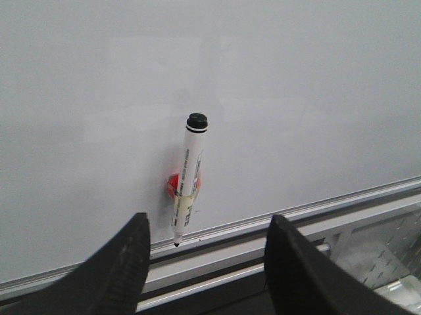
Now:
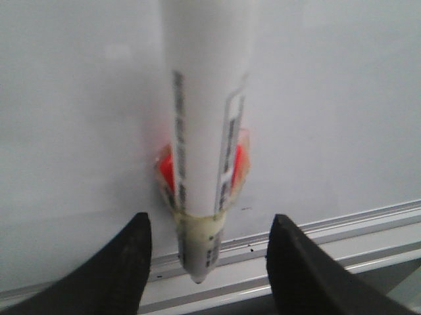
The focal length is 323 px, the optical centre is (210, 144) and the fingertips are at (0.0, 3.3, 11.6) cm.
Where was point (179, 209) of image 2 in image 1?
[179, 194]
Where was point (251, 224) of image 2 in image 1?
[200, 222]
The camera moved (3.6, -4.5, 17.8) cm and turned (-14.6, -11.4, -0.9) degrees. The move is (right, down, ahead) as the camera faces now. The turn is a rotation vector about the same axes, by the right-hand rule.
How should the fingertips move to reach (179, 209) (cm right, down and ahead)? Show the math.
In image 1: (179, 194)
Lens distortion: small
Without the rotation = (179, 194) rotated by (14.6, 11.4, 0.9) degrees = (244, 111)
Parallax in y = 111 - 209 = -98 px
Pixels from centre = 111 - 144 = -33 px
Depth = (focal length * move down - pixels from centre * move ahead) / parallax = (323 * (-4.5) - (-33) * 17.8) / (-98) = (-1453.5 - (-587.4)) / (-98) = -866.1 / (-98) = 8.8 cm
Right of the camera = (x - centre x) * depth / focal length = (179 - 210) * 8.8 / 323 = -0.8 cm
Down from the camera = (y - centre y) * depth / focal length = (209 - 144) * 8.8 / 323 = 1.8 cm
Offset = (right, down, depth) - fingertips = (-0.8, 1.8, 8.8) - (0.0, 3.3, 11.6) = (-0.8, -1.5, -2.8) cm
If I closed now, would that point be between the fingertips? no
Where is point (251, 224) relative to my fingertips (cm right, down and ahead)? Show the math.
In image 1: (200, 222)
Lens distortion: small
Without the rotation = (200, 222) rotated by (14.6, 11.4, 0.9) degrees = (264, 139)
Parallax in y = 139 - 224 = -85 px
Pixels from centre = 139 - 144 = -5 px
Depth = (focal length * move down - pixels from centre * move ahead) / parallax = (323 * (-4.5) - (-5) * 17.8) / (-85) = (-1453.5 - (-89)) / (-85) = -1364.5 / (-85) = 16.1 cm
Right of the camera = (x - centre x) * depth / focal length = (251 - 210) * 16.1 / 323 = 2.0 cm
Down from the camera = (y - centre y) * depth / focal length = (224 - 144) * 16.1 / 323 = 4.0 cm
Offset = (right, down, depth) - fingertips = (2.0, 4.0, 16.1) - (0.0, 3.3, 11.6) = (2.0, 0.7, 4.5) cm
If I closed now, would that point be between the fingertips? no
